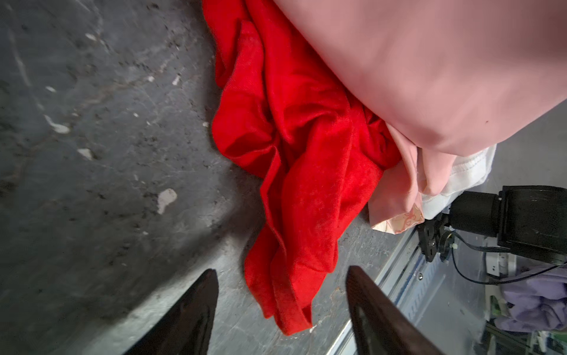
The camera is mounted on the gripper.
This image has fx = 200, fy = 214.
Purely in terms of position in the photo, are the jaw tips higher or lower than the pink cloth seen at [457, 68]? Lower.
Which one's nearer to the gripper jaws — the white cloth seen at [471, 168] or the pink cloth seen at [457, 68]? The pink cloth.
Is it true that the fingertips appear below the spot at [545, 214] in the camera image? Yes.
